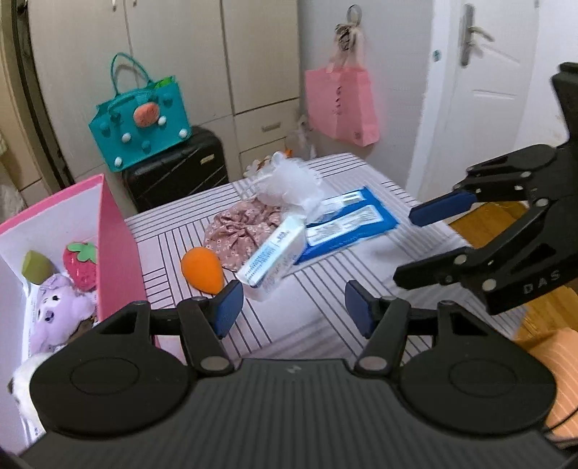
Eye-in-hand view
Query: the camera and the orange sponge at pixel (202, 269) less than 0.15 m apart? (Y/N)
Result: N
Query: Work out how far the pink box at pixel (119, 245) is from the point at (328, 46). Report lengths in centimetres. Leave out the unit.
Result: 103.8
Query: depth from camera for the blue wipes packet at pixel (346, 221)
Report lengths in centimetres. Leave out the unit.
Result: 30.5
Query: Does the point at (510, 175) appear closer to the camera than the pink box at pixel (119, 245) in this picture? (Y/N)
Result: Y
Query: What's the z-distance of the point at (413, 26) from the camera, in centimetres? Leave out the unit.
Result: 55.6
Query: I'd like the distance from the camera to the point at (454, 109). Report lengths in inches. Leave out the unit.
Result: 28.9
